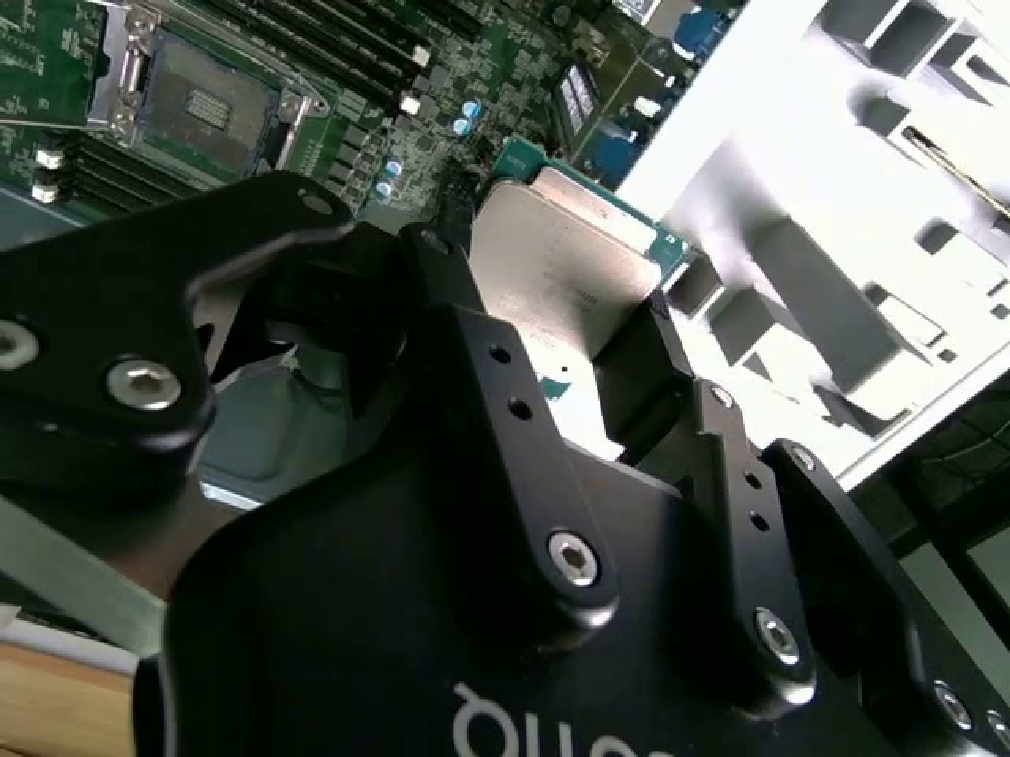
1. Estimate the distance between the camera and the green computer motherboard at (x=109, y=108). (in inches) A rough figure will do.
12
